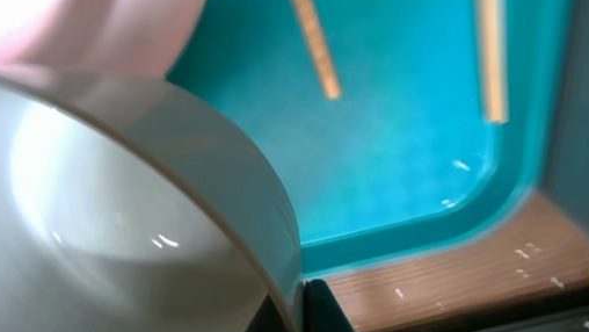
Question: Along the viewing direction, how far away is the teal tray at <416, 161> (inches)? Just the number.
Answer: 7.9

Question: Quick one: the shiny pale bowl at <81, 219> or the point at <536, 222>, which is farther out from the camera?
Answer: point at <536, 222>

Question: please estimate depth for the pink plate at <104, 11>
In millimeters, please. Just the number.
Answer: 137

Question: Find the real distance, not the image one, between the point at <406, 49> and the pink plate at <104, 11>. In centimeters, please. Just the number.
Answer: 12.2

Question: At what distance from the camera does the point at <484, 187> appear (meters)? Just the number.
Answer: 0.211

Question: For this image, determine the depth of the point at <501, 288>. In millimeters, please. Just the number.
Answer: 270

